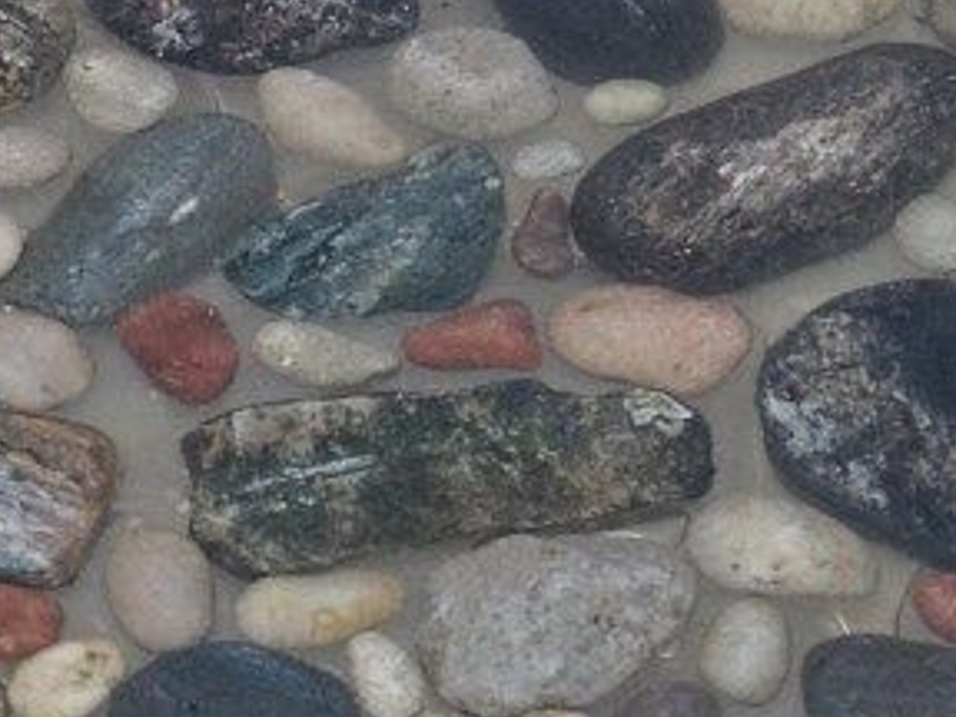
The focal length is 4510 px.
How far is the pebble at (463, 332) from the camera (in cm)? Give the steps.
Endpoints: (400, 345), (544, 345)
Physical size ≈ 2.9 cm
Size in pixels = 544 - 400 = 144 px
Distance = focal length · physical size / size in pixels = 4510 · 2.9 / 144 = 90.8 cm
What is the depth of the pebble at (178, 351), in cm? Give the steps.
Endpoints: (144, 303), (219, 402)
Physical size ≈ 2.6 cm
Size in pixels = √((219 - 144)² + (402 - 303)²) = 124 px
Distance = focal length · physical size / size in pixels = 4510 · 2.6 / 124 = 94.6 cm
